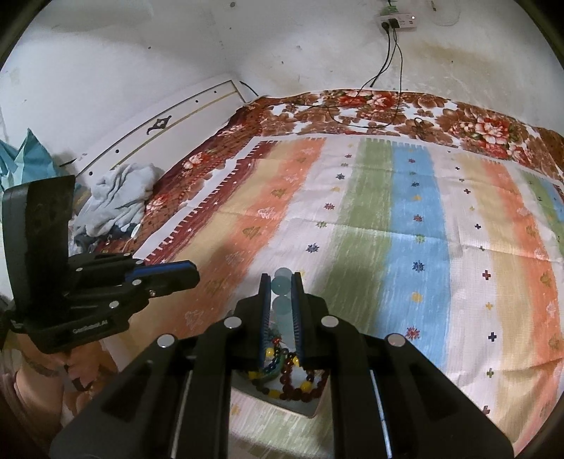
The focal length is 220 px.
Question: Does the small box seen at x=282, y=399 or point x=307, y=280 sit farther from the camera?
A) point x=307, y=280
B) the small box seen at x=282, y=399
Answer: A) point x=307, y=280

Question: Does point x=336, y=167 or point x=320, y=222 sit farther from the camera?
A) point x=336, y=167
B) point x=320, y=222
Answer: A) point x=336, y=167

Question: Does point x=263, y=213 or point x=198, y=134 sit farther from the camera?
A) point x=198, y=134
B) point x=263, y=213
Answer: A) point x=198, y=134

